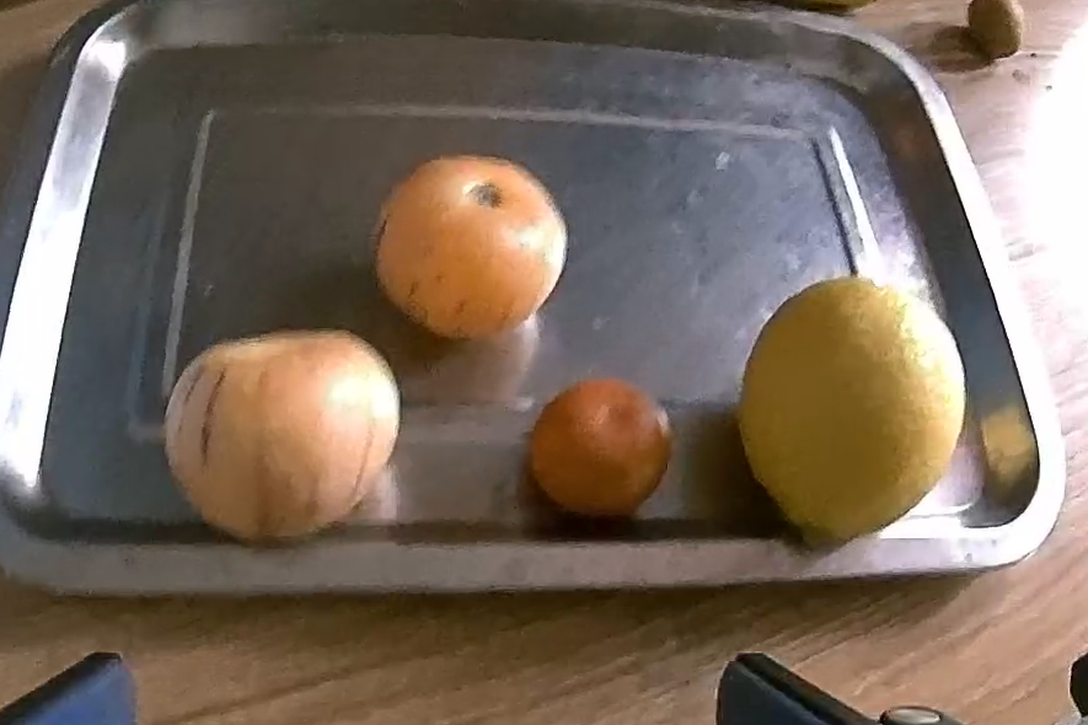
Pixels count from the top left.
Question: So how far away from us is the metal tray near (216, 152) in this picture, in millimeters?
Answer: I'd say 269 mm.

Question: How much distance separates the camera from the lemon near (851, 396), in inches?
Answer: About 7.5 in from the camera.

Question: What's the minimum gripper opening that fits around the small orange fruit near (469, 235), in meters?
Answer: 0.048 m wide.

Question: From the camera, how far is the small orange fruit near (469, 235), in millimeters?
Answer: About 214 mm from the camera.

